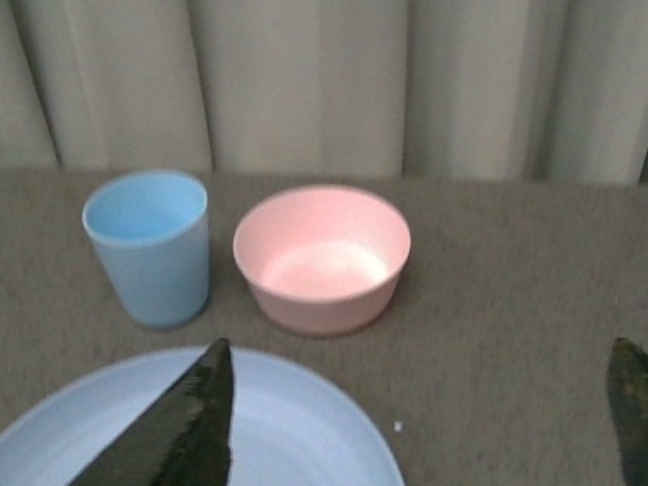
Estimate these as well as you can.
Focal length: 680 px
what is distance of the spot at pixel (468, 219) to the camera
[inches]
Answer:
21.7 inches
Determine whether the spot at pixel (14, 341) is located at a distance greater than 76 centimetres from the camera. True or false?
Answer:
false
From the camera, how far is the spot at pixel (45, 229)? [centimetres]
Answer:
55.5 centimetres
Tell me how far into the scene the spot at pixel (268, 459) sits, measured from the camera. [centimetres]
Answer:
37.4 centimetres
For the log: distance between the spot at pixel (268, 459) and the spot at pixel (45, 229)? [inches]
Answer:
11.6 inches
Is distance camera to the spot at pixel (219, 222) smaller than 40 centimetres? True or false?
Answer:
false
